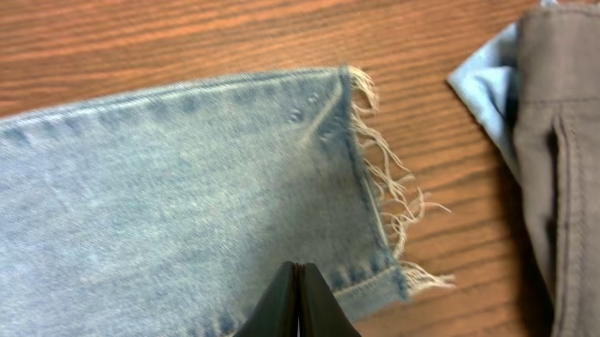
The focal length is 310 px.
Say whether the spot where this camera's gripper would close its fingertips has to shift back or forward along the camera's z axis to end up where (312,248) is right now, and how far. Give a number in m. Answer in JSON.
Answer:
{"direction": "forward", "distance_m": 0.057}

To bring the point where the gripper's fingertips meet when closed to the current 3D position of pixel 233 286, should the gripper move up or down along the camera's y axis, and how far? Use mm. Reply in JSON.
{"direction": "down", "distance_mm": 26}

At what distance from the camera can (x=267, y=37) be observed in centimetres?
15.4

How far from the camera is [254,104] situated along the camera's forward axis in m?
0.154

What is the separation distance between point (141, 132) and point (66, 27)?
0.228 feet

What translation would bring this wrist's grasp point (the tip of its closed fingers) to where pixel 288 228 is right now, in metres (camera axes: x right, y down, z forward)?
(-0.004, -0.004, 0.058)

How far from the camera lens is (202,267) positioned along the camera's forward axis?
0.505 feet

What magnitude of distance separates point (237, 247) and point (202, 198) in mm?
30

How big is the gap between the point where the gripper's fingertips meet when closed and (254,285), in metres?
0.067

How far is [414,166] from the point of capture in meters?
0.150

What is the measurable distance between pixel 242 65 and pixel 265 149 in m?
0.045

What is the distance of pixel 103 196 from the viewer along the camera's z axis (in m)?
0.156

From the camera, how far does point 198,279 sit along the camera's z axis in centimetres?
15.4

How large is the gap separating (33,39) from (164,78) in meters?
0.074

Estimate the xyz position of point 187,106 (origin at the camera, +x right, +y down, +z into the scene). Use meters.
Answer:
(-0.056, -0.031, 0.155)

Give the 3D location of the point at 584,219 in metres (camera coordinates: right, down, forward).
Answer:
(0.105, 0.019, 0.110)

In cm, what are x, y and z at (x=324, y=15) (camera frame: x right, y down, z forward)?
(1.4, -7.7, 15.3)

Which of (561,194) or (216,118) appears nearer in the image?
(561,194)

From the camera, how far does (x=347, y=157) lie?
0.497 feet

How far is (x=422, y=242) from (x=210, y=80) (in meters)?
0.134

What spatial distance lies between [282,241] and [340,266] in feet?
0.102

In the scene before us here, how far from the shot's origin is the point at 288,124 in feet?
0.503

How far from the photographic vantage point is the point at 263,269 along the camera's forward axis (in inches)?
6.01

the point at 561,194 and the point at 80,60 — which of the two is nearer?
the point at 561,194

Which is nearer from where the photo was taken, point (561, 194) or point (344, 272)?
point (561, 194)
